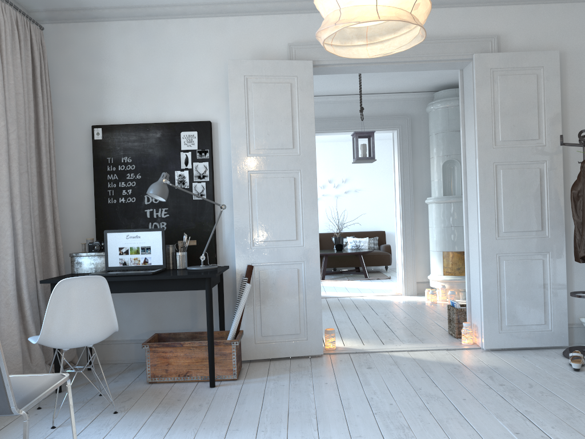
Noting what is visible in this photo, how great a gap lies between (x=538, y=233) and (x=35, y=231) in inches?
150

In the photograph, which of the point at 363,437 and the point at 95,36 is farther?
the point at 95,36

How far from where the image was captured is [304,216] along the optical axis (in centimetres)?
399

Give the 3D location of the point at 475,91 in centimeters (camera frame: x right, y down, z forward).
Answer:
(144, -108, 398)

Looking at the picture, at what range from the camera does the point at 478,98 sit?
3977 mm

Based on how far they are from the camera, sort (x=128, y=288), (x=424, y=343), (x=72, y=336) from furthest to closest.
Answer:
(x=424, y=343)
(x=128, y=288)
(x=72, y=336)

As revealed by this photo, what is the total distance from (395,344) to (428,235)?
3.14m

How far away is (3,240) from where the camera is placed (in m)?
3.28

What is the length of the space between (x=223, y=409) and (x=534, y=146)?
9.99 ft

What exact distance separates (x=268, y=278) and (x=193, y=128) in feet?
4.37

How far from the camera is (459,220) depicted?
6.47 meters

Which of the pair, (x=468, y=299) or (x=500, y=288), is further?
(x=468, y=299)

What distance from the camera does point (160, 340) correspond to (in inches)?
149

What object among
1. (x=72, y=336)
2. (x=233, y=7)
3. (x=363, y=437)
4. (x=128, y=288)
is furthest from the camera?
(x=233, y=7)

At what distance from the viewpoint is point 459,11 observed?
4.06 metres

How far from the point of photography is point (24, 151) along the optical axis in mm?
3532

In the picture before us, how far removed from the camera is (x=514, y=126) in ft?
13.1

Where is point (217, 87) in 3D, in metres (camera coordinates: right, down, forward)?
(-0.60, -1.13, 4.08)

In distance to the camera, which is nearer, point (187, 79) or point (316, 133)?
point (187, 79)

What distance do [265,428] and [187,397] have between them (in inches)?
29.2

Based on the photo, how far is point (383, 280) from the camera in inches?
353

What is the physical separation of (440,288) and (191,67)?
416cm

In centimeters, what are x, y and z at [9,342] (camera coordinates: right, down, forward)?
(-185, 75, 332)
